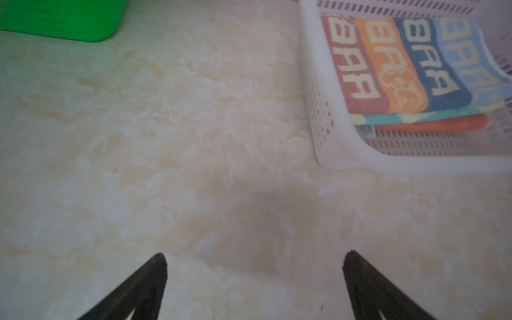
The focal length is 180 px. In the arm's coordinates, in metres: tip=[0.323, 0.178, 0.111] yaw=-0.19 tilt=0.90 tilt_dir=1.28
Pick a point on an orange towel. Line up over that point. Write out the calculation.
Orange towel: at (464, 121)
Going straight down, the gripper lands at: (240, 254)
Gap right in the picture ≈ 0.312 m
Gap up in the picture ≈ 0.155 m
Picture right, in the arm's axes = (cos(yaw), sin(yaw)) = (cos(-0.19), sin(-0.19)) = (0.982, -0.189)
Picture up, in the arm's axes = (-sin(yaw), cos(yaw)) = (0.189, 0.982)
Move = gap right * picture right + gap up * picture up = 0.312 * (0.982, -0.189) + 0.155 * (0.189, 0.982) = (0.336, 0.093) m
New position = tip + move = (0.323, 0.178) + (0.336, 0.093) = (0.659, 0.271) m
Length of the move = sqrt(0.336^2 + 0.093^2) = 0.349 m
Lined up before the move (within 0.02 m)? 0.349 >= 0.02, so no
